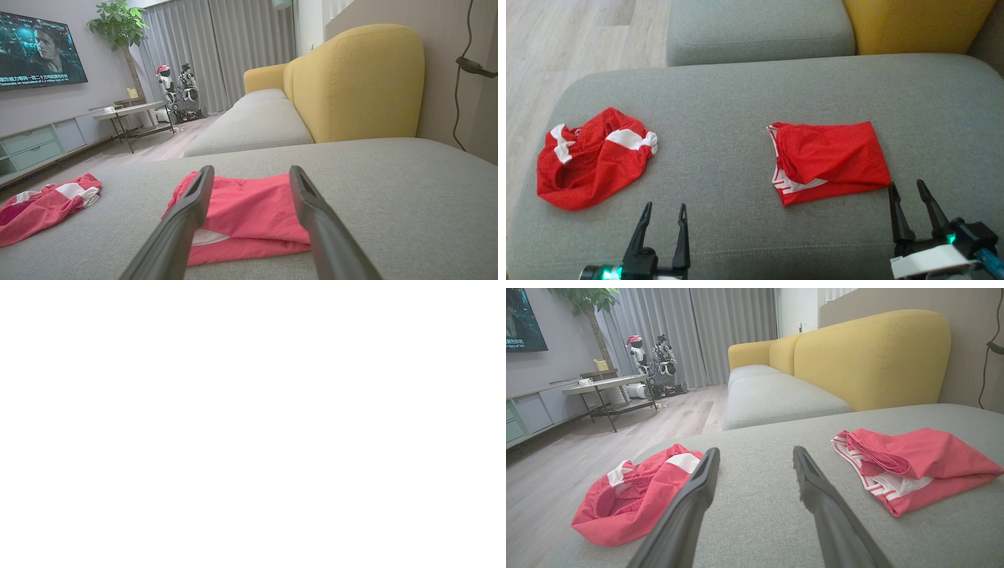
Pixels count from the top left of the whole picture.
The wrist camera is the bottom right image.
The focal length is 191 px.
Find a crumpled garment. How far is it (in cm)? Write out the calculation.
Pixel: (634, 495)
Opposite edges: (595, 544), (662, 450)
Size in pixels = sqrt((662 - 595)^2 + (544 - 450)^2) = 115 px
Real size: about 21.4 cm
Depth = focal length * real size / size in pixels = 191 * 21.4 / 115 = 35.5 cm
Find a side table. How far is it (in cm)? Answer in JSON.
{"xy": [603, 383], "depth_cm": 171.0}
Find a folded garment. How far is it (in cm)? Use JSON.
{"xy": [914, 467], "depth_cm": 26.4}
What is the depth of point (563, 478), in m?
1.135
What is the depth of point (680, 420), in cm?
194.9
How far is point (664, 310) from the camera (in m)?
3.204
